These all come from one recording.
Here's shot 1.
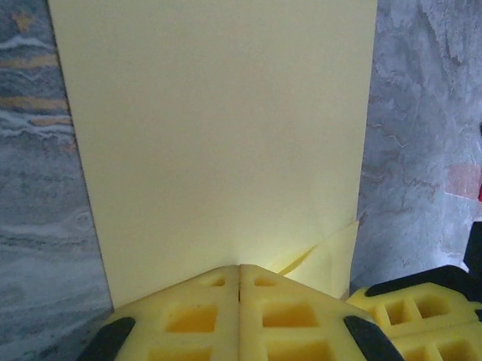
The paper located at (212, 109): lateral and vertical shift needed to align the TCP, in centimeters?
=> left by 0.6 centimeters, up by 4.9 centimeters
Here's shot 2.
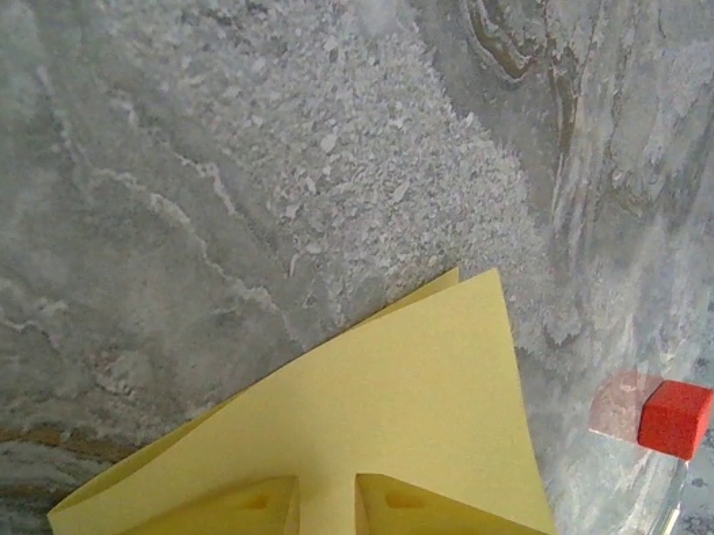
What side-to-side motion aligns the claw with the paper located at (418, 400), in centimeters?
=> right by 2.1 centimeters
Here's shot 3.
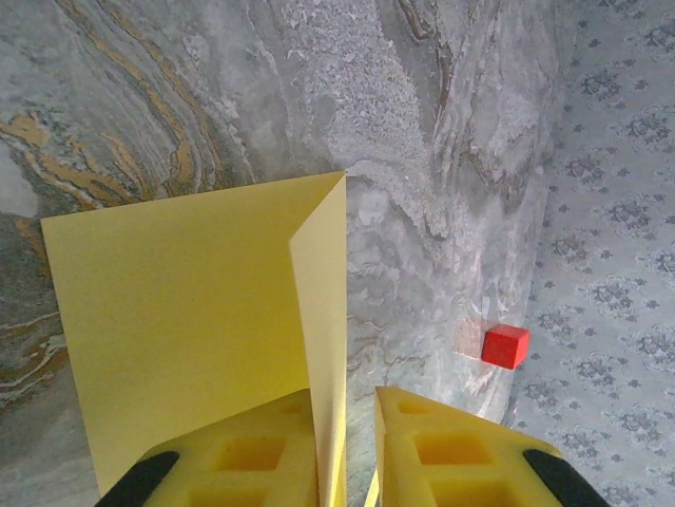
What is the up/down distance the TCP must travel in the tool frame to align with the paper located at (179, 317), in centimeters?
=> up by 1.4 centimeters
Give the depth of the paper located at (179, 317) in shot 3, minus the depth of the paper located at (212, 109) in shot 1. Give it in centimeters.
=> 2.6 centimeters
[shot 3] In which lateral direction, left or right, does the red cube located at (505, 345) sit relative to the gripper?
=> right
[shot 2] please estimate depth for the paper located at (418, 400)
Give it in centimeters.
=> 11.8 centimeters
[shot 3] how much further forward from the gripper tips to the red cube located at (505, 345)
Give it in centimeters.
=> 24.0 centimeters
